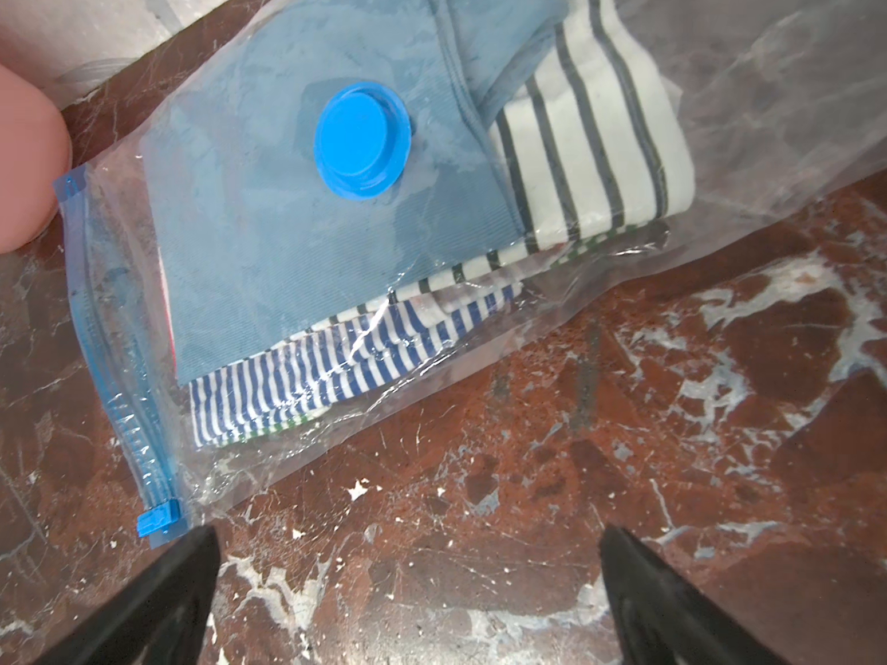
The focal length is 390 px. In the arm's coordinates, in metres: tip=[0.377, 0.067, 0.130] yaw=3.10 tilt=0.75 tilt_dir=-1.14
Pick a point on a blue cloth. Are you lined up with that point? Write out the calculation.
Blue cloth: pixel (277, 253)
Spot straight below the gripper: (496, 469)
Error right in the picture ~ -0.113 m
Error up in the picture ~ 0.110 m
Picture right, in the arm's axes = (cos(yaw), sin(yaw)) = (cos(3.10), sin(3.10)) = (-0.999, 0.042)
Picture up, in the arm's axes = (-sin(yaw), cos(yaw)) = (-0.042, -0.999)
Move = error right * picture right + error up * picture up = -0.113 * (-0.999, 0.042) + 0.110 * (-0.042, -0.999) = (0.108, -0.115) m
New position = tip + move = (0.377, 0.067) + (0.108, -0.115) = (0.485, -0.048) m
Distance to move = sqrt(0.108**2 + (-0.115)**2) = 0.158 m
Lined up (within 0.02 m)? 0.158 >= 0.02, so no
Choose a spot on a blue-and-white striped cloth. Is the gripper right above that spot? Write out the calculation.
Blue-and-white striped cloth: pixel (350, 358)
Spot straight below the gripper: (496, 469)
Error right in the picture ~ -0.075 m
Error up in the picture ~ 0.055 m
Picture right, in the arm's axes = (cos(yaw), sin(yaw)) = (cos(3.10), sin(3.10)) = (-0.999, 0.042)
Picture up, in the arm's axes = (-sin(yaw), cos(yaw)) = (-0.042, -0.999)
Move = error right * picture right + error up * picture up = -0.075 * (-0.999, 0.042) + 0.055 * (-0.042, -0.999) = (0.073, -0.058) m
New position = tip + move = (0.377, 0.067) + (0.073, -0.058) = (0.450, 0.009) m
Distance to move = sqrt(0.073**2 + (-0.058)**2) = 0.093 m
Lined up (within 0.02 m)? 0.093 >= 0.02, so no
